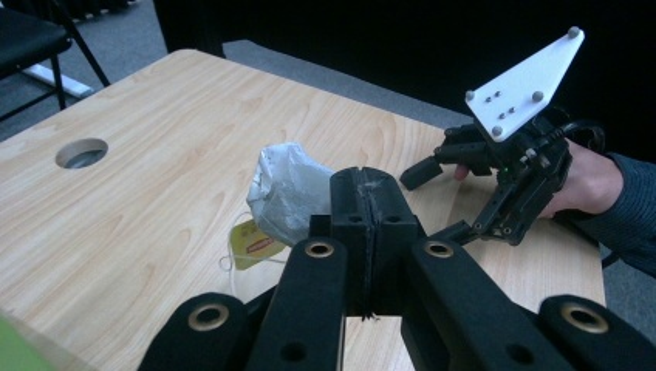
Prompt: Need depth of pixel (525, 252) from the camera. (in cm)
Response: Approximately 30.9 centimetres

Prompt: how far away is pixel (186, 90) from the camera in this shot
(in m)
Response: Approximately 0.459 metres

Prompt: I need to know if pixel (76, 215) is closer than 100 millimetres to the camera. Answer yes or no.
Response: No

